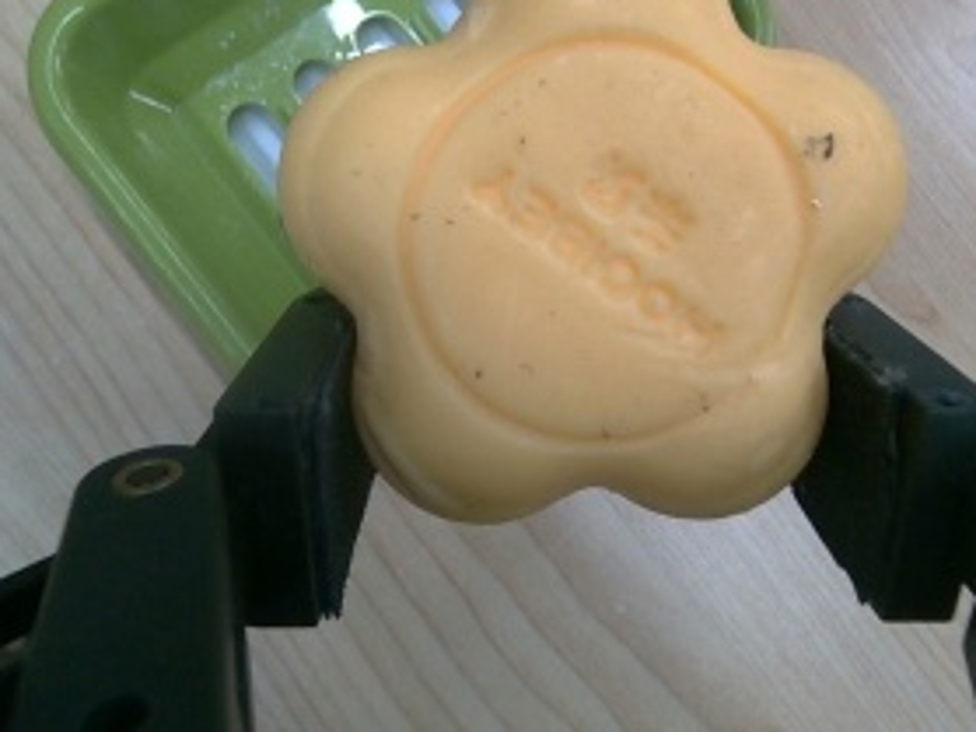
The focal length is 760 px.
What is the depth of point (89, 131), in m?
0.129
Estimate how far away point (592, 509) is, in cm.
17.0
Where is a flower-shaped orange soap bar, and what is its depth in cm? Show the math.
Location: (596, 183)
Edges: (364, 430), (840, 67)
Size in the image = √((840 − 364)² + (430 − 67)²) = 599 px
Actual size ≈ 5.8 cm
Depth = focal length × actual size ÷ size in the image = 760 × 5.8 ÷ 599 = 7.4 cm
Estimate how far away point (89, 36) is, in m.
0.135
